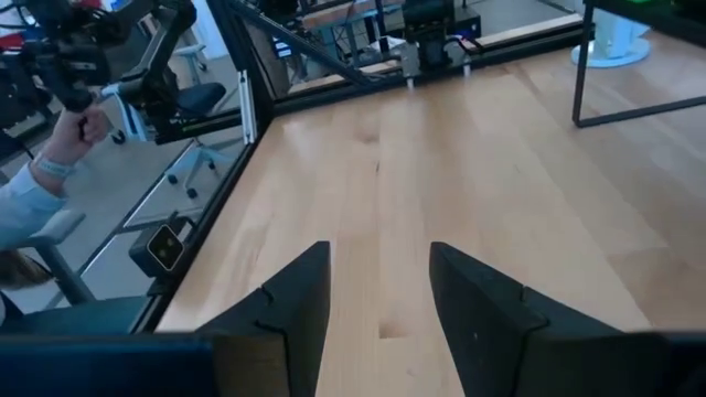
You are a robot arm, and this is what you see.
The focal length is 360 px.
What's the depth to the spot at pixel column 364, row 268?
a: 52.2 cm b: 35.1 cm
b: 35.1 cm
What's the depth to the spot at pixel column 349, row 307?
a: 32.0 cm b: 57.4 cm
a: 32.0 cm
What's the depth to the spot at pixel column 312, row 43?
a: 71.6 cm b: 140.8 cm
a: 71.6 cm
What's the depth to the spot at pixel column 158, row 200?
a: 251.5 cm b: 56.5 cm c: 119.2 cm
a: 251.5 cm
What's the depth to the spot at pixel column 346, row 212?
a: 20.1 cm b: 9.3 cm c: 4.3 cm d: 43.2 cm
d: 43.2 cm
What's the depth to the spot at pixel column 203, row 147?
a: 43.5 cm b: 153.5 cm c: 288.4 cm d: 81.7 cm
c: 288.4 cm
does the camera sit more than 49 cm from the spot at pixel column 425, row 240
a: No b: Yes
a: No
